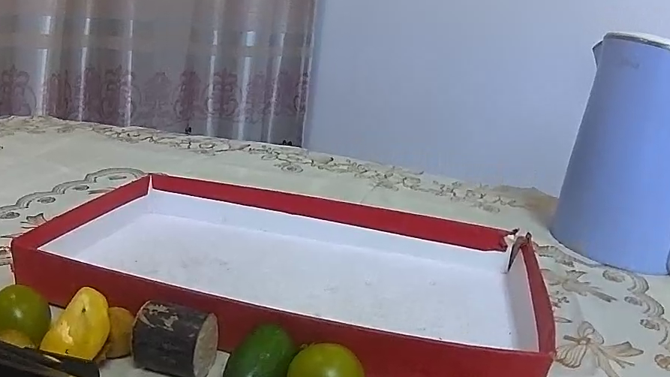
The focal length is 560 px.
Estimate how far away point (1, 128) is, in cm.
72.2
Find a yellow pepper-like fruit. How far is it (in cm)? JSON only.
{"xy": [79, 333], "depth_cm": 23.4}
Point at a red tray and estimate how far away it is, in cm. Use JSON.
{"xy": [422, 295], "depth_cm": 38.2}
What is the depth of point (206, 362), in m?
0.264
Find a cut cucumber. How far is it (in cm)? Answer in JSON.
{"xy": [254, 373], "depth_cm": 24.5}
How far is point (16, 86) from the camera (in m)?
0.946
